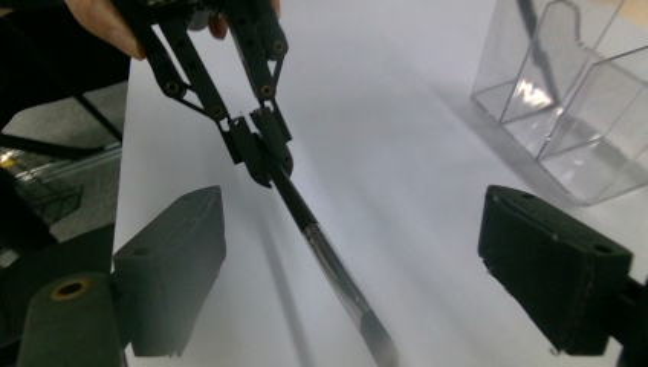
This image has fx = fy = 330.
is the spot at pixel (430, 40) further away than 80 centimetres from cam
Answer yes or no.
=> no
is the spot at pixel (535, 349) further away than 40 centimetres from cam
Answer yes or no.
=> no
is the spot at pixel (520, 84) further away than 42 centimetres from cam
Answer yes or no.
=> no
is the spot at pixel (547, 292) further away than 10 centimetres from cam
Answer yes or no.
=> no
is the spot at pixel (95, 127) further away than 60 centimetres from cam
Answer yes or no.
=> yes
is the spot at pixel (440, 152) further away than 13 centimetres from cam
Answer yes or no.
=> yes
